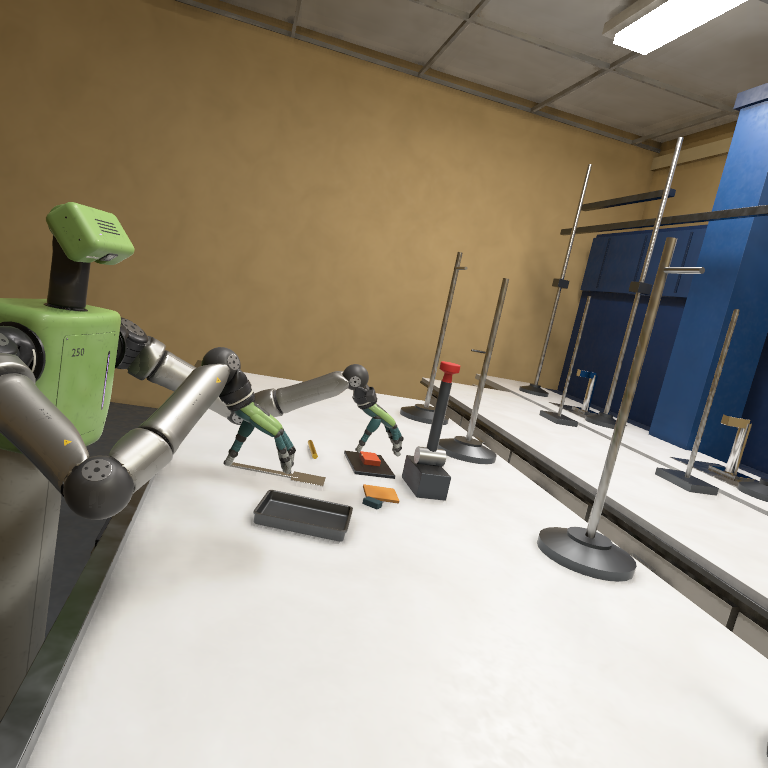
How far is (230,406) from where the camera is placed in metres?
1.108

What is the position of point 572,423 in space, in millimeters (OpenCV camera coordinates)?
(1269, 266, 3820)

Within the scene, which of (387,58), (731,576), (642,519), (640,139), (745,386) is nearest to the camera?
(731,576)

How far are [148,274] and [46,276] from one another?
843mm

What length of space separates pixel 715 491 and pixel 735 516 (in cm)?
31.4

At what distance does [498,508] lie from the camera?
5.943ft

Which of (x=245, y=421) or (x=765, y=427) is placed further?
(x=765, y=427)

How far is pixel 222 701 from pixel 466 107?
5.777m

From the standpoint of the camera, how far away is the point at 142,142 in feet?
16.255

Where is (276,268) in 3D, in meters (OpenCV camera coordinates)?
(-1.027, -1.103, 5.421)

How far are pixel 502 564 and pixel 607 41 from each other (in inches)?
171.41

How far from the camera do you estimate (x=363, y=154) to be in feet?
17.703

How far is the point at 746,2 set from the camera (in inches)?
136.07

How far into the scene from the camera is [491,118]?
5605mm

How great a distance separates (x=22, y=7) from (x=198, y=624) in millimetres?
5636

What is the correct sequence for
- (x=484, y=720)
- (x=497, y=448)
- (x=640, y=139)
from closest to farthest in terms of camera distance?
(x=484, y=720) < (x=497, y=448) < (x=640, y=139)

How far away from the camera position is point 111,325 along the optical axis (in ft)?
4.062

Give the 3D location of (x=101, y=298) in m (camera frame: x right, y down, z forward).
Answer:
(-2.552, -0.772, 5.126)

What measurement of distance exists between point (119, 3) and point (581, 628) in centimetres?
572.5

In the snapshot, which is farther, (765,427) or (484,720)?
(765,427)

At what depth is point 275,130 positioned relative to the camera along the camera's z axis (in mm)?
5179

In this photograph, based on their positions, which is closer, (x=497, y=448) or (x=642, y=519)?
(x=642, y=519)

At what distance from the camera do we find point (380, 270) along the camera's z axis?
5652 millimetres
